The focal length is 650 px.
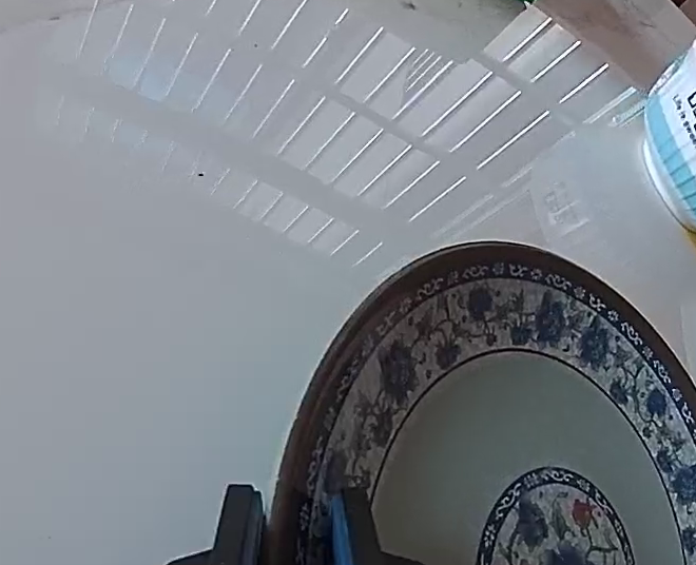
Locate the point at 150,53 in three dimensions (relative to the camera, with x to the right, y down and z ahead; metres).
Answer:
(-0.056, -0.068, 0.174)

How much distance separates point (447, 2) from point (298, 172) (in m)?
0.148

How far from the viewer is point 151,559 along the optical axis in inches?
4.71

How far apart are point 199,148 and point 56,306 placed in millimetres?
61

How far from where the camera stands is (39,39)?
0.513ft

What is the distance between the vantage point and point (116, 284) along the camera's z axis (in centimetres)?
14.1

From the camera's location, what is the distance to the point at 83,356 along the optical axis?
130 millimetres

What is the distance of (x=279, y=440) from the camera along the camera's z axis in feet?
0.481

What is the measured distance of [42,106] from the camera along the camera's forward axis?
0.488ft

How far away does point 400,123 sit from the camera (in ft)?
0.712

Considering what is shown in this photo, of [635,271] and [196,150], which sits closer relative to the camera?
[196,150]

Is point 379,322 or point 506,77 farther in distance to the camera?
point 506,77

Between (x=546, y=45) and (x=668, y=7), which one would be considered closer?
(x=546, y=45)

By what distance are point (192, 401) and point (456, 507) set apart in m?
0.073

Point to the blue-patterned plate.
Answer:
(517, 426)

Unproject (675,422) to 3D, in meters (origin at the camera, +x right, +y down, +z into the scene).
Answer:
(0.121, 0.049, 0.212)

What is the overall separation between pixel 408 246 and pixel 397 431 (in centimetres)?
6.3

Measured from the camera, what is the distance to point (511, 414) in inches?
7.09
